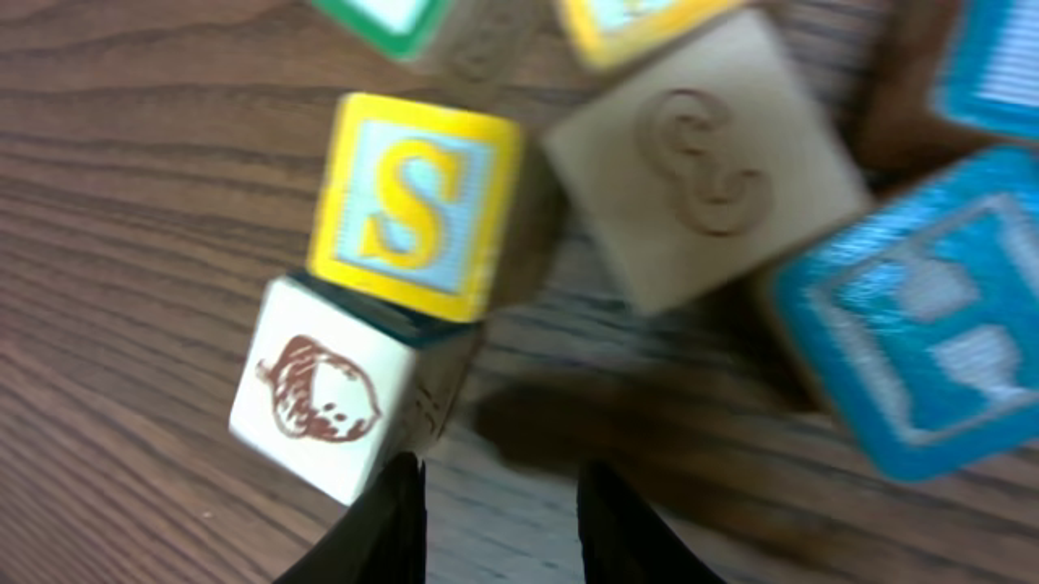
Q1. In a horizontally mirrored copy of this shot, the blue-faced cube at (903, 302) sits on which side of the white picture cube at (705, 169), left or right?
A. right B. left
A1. B

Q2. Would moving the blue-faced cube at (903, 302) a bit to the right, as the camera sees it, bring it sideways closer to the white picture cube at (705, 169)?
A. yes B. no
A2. B

